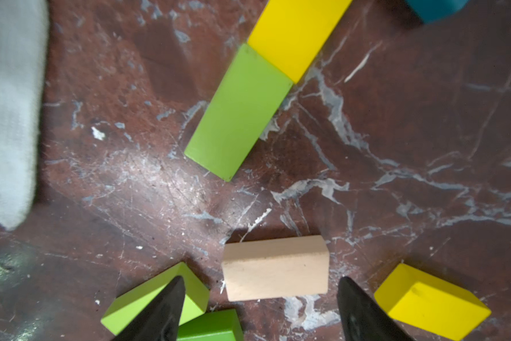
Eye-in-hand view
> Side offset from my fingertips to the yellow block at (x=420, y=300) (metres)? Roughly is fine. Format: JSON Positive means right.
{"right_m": 0.10}
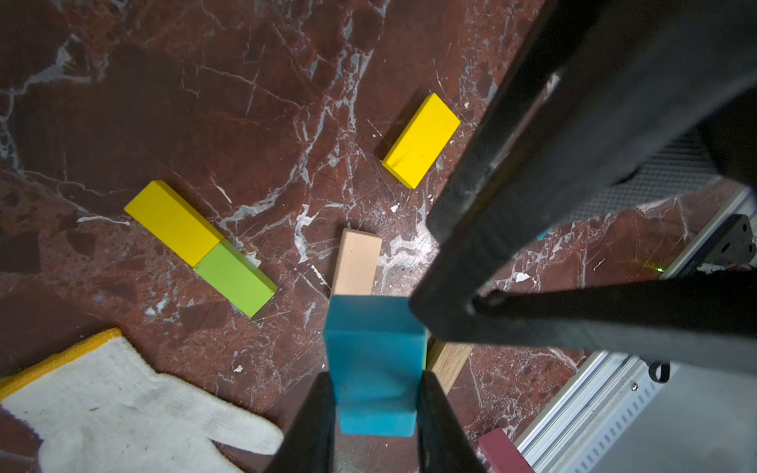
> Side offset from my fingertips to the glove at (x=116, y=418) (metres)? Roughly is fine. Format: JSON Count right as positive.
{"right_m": -0.18}
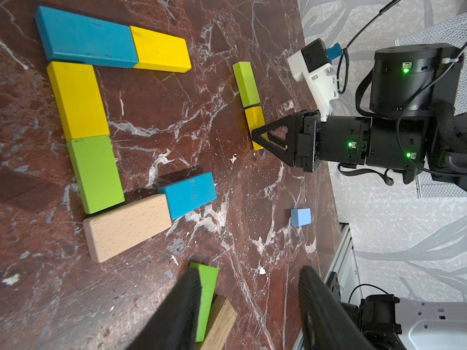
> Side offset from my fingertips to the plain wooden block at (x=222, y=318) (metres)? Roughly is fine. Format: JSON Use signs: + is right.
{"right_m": -0.03}
